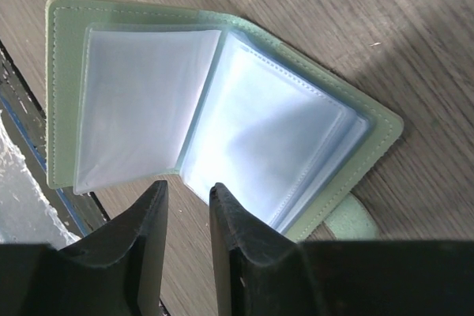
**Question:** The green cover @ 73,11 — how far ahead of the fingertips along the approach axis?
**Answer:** 2.8 cm.

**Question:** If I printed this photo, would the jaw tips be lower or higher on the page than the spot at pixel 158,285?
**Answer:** Higher.

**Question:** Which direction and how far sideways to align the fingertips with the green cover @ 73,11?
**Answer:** 3.8 cm left.

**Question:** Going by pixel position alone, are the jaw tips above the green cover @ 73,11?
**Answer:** No.

